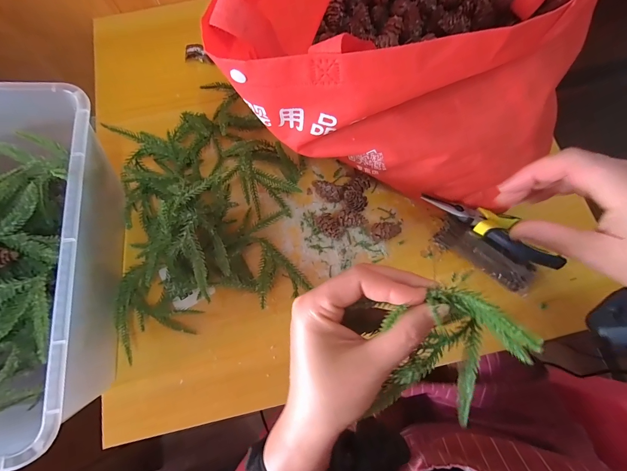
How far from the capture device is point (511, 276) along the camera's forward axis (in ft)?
1.100

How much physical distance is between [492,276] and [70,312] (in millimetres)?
394

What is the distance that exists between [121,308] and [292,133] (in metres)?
0.254

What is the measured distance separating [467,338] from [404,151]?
176 mm

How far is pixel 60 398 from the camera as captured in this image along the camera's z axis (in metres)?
0.214

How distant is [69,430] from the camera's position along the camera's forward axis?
1.680 feet

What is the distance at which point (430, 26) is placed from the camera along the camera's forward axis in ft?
1.240

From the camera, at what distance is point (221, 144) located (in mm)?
423

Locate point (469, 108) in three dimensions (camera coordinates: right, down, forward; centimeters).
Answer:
(15.0, -12.1, 29.6)

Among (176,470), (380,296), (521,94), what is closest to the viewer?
(380,296)

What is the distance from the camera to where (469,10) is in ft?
1.164

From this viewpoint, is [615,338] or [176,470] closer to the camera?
[615,338]

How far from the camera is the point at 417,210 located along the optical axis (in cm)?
38.2

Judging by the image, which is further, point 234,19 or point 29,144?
point 29,144

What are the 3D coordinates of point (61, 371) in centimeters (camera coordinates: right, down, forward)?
(-17.2, 9.4, 21.9)

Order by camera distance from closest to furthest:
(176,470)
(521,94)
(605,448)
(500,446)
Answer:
(500,446), (521,94), (605,448), (176,470)

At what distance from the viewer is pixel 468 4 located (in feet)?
1.164

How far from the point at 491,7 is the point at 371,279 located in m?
0.362

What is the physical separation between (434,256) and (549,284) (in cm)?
12.6

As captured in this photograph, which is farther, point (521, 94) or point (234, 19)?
point (521, 94)

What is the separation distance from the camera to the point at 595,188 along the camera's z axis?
6.96 inches

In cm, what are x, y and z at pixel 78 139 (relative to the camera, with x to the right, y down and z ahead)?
(-20.0, -8.1, 27.5)

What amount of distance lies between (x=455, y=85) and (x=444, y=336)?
0.740 feet
